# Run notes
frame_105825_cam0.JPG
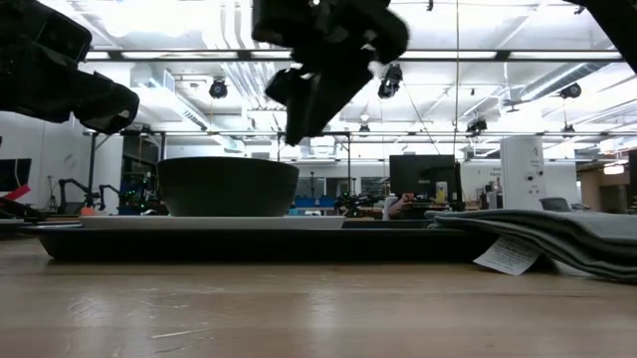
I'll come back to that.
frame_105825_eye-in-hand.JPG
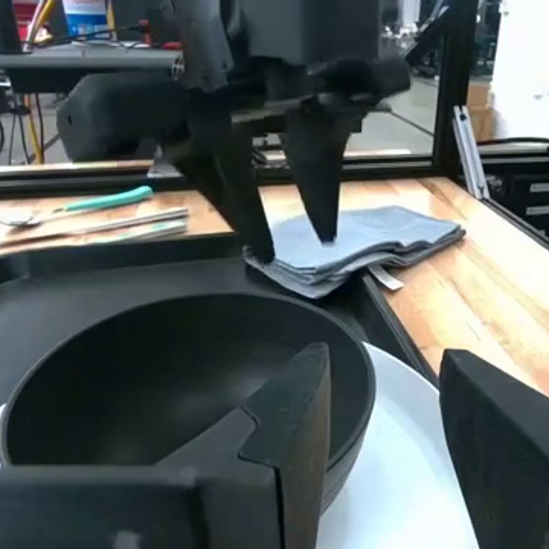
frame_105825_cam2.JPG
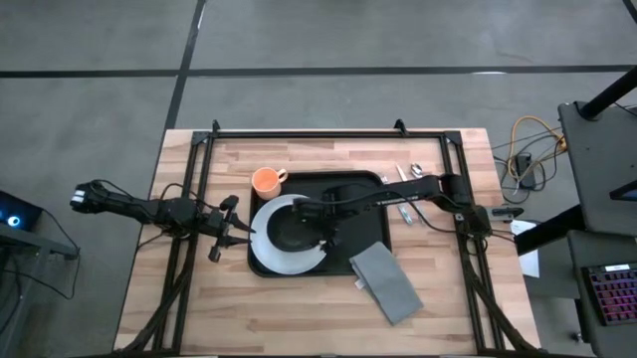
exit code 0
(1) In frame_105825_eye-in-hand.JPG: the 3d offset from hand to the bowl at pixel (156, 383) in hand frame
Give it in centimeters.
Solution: 11.6 cm left / 9.7 cm down / 14.7 cm forward.
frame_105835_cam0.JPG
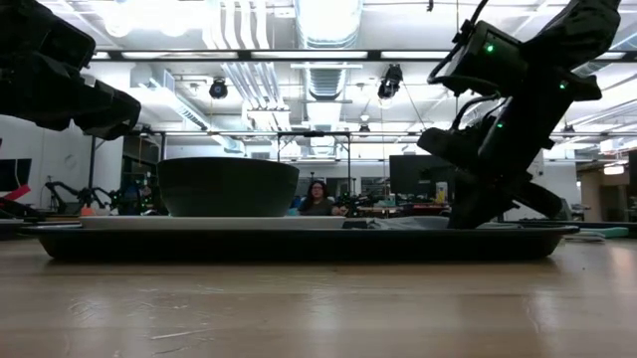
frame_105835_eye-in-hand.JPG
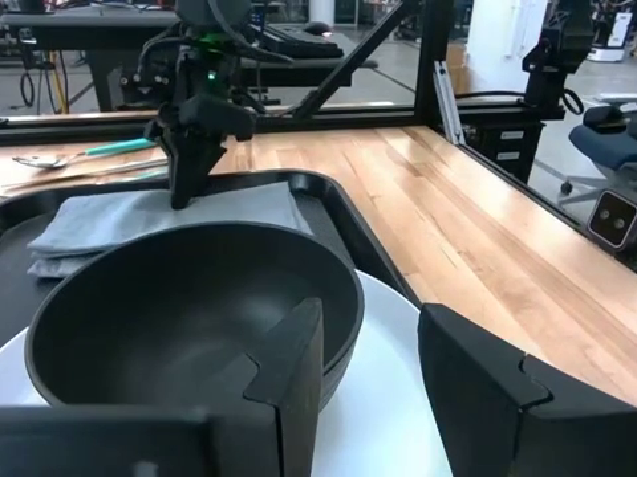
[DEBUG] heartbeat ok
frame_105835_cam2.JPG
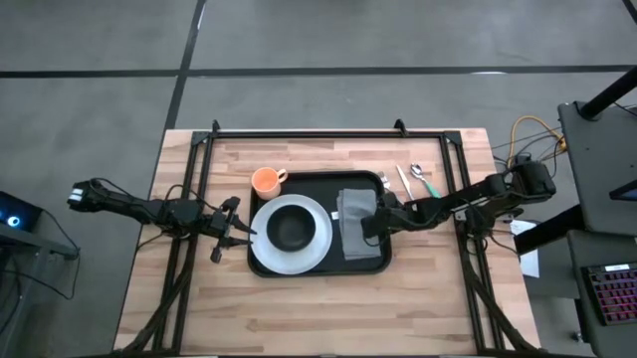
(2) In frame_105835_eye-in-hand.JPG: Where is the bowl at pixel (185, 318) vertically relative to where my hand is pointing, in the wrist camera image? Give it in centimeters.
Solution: 8.5 cm down.
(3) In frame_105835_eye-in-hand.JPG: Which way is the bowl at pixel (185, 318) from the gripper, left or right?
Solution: Left.
